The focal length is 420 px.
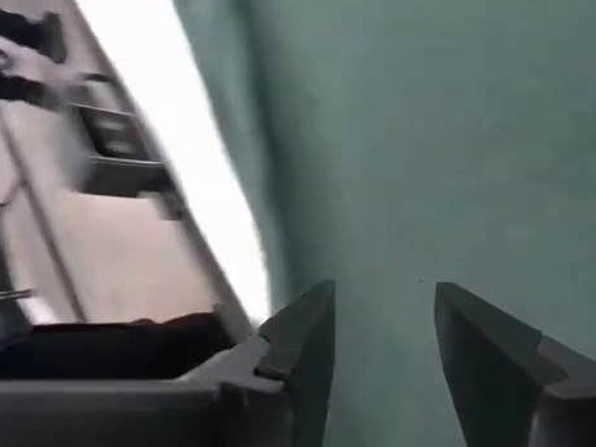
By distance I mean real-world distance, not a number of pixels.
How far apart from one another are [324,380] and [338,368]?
0.373 feet

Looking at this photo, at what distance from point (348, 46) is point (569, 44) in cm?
9.8

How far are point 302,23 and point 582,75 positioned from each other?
0.453 ft

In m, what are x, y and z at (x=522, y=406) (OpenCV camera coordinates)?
(0.036, 0.030, 0.063)

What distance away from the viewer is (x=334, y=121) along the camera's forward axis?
0.21 meters

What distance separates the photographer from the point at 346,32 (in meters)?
0.20

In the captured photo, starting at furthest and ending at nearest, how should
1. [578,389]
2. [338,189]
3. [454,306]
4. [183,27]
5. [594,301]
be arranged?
[183,27]
[338,189]
[594,301]
[454,306]
[578,389]

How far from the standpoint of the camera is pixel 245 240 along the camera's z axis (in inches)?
9.39

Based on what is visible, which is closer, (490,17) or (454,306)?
(454,306)

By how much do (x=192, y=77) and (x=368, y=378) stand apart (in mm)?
209

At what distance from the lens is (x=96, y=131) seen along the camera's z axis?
0.25 meters

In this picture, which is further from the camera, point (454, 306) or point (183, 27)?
point (183, 27)

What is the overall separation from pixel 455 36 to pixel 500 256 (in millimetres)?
94

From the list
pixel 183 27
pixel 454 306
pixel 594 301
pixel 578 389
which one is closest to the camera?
pixel 578 389

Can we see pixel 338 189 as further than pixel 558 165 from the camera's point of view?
Yes

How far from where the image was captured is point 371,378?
188 millimetres

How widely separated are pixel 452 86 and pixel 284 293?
0.425 feet

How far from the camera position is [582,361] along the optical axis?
6.0cm

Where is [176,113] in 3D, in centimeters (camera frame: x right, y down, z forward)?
(-7.8, -7.1, 28.1)

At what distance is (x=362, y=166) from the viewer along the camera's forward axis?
19.5 cm

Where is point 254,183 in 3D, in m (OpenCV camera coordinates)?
(-0.023, -0.023, 0.237)

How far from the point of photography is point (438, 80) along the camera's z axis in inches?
6.86

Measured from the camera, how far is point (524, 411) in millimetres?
62
